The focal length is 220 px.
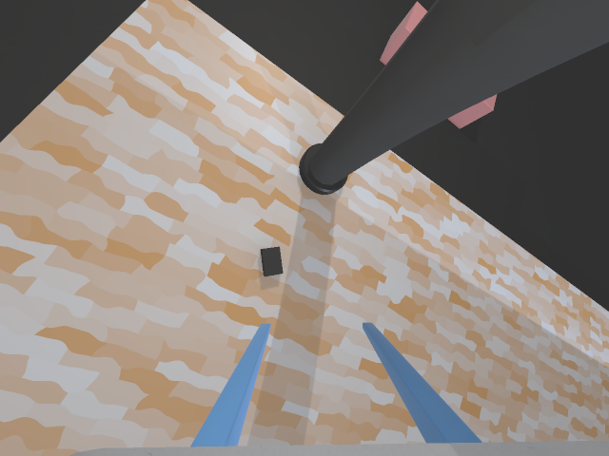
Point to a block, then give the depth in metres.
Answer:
(271, 261), 0.337 metres

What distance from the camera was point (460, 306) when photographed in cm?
48.1

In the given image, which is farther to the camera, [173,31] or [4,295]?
[173,31]

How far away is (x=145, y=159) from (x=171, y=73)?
0.14 metres

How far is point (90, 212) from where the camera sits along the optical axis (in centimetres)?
28.1

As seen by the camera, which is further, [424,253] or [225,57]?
[424,253]

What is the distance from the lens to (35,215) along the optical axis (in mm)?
263

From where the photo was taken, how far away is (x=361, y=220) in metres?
0.42

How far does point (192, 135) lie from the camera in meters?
0.34

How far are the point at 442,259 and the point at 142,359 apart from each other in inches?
21.73

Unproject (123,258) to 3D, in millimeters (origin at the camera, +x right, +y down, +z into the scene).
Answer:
(-234, 40, 286)

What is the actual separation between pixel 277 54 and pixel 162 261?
4.005 ft

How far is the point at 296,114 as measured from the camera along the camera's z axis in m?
0.41

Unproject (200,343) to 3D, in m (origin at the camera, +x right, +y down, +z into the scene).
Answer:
(-0.142, 0.158, 0.303)

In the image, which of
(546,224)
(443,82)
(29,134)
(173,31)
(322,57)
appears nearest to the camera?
(443,82)

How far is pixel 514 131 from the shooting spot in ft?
5.82

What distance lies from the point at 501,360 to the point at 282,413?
512 mm

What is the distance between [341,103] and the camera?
120.7cm
